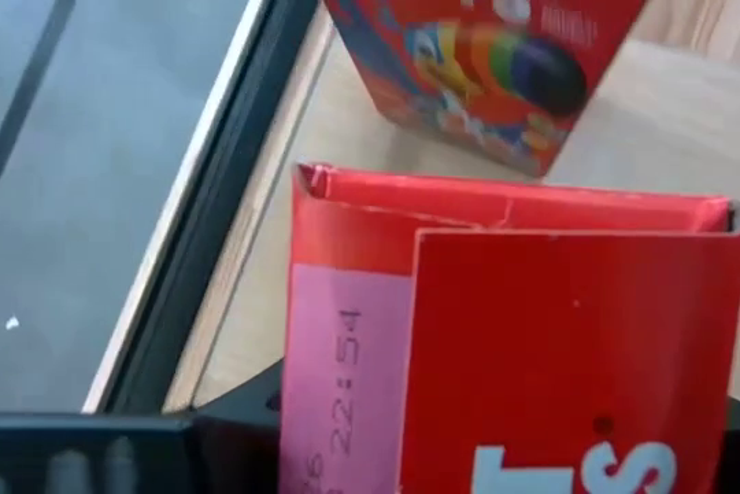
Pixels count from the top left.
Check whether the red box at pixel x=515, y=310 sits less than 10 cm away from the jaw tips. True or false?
true

